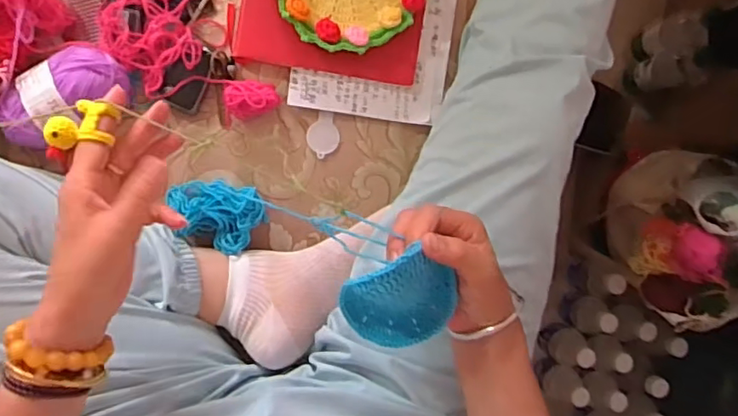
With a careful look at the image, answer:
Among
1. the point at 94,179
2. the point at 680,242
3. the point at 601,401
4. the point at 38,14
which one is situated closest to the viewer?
the point at 94,179

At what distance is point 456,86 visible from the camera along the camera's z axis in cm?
55.3

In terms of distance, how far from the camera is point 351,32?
0.535 metres

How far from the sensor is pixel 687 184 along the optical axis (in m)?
0.899

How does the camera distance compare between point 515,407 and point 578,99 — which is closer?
point 515,407

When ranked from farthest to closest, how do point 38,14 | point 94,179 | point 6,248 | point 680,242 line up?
1. point 680,242
2. point 38,14
3. point 6,248
4. point 94,179

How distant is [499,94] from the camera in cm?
51.8

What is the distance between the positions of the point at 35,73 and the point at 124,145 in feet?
0.557

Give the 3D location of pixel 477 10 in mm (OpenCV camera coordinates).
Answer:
(106, -196, 573)

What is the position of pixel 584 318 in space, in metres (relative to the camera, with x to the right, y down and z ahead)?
(0.382, 0.197, 1.045)

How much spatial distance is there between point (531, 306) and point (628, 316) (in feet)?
2.011

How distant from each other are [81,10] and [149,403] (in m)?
0.363

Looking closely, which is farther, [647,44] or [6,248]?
[647,44]

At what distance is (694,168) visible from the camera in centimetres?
89.3

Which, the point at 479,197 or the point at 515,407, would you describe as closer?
the point at 515,407

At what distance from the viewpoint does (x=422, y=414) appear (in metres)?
0.483

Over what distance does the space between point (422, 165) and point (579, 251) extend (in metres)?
0.614

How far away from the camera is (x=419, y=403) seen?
49.0 centimetres

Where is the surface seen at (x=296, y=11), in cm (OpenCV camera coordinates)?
(-6.7, -18.1, 52.2)

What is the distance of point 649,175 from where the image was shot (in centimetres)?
95.0

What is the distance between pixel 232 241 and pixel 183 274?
0.206ft

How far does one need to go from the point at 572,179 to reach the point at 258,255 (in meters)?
0.708

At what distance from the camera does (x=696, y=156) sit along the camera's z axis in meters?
0.900
